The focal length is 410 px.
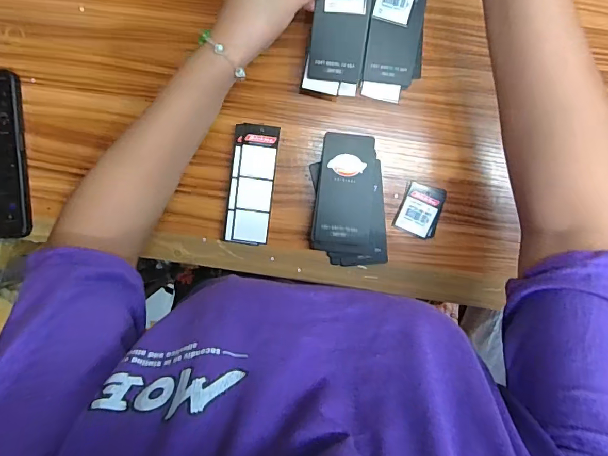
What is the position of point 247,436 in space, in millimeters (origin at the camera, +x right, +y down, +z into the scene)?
(-30, 109, 216)

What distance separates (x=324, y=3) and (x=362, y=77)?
7.8cm

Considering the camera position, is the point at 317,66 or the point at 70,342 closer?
the point at 70,342

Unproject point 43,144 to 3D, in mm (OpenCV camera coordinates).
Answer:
(-282, -90, 447)

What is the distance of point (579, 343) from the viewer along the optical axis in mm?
244

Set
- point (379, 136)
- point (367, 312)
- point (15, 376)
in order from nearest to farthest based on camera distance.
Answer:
1. point (15, 376)
2. point (367, 312)
3. point (379, 136)

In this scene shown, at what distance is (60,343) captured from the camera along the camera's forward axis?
10.39 inches

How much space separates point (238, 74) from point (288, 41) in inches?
3.73

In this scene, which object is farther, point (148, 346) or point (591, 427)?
point (148, 346)

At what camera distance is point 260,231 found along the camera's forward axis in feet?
1.403

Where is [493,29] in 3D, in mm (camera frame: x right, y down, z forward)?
(136, -143, 297)

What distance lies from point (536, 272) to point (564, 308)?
0.033 metres

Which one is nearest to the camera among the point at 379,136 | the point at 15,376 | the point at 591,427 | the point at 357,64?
the point at 591,427

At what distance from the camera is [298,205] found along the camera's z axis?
17.31 inches

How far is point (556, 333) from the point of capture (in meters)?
0.255

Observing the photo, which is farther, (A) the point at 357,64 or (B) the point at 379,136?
(B) the point at 379,136

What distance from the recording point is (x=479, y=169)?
430 mm

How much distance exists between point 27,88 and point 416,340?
1.481 feet

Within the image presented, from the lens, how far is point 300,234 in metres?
0.442

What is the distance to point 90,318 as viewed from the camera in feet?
0.924

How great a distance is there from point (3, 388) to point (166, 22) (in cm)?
38.2

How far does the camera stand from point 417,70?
416mm

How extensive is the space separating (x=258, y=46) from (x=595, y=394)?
12.96 inches
